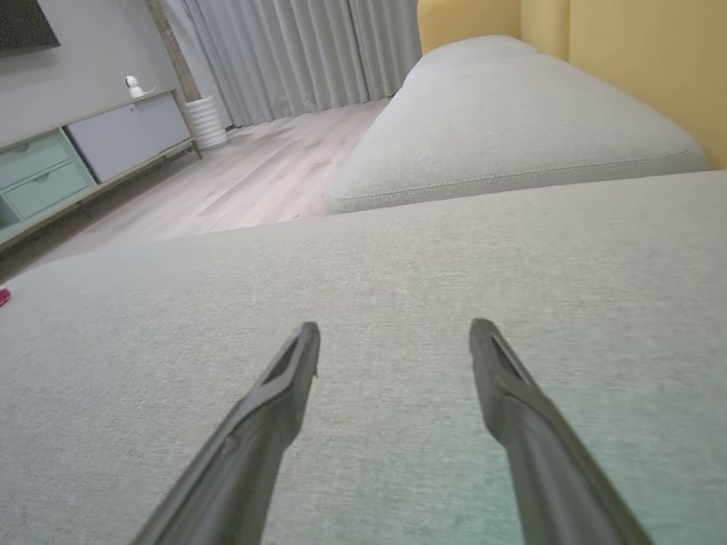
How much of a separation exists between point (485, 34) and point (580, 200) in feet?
8.093

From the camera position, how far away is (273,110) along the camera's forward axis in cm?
373.7

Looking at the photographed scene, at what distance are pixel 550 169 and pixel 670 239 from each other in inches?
11.10

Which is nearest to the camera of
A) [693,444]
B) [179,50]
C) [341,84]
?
[693,444]

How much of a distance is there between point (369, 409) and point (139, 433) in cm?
12.7

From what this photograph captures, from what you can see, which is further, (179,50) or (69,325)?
(179,50)

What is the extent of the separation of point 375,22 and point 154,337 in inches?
141.15

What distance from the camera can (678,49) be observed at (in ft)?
1.816

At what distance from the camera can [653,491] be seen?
11.6cm

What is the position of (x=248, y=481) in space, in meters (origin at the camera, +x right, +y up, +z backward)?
(-0.021, -0.039, -0.067)

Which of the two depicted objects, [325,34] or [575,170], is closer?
[575,170]

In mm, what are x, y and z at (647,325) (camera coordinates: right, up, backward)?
(141, -26, -173)

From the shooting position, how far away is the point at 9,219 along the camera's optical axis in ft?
5.755

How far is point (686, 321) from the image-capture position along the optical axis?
0.169 metres

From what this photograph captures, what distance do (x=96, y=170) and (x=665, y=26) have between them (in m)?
2.470

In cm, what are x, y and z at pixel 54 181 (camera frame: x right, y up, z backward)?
(-151.1, 44.4, -192.3)

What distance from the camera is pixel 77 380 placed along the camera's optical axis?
0.253 meters

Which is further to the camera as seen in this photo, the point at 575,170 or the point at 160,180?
the point at 160,180

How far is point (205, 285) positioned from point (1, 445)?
6.31 inches

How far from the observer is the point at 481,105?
2.353 feet

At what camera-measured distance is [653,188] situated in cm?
29.5

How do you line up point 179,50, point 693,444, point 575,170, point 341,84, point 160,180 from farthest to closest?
point 341,84
point 179,50
point 160,180
point 575,170
point 693,444

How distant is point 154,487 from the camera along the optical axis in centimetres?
17.1
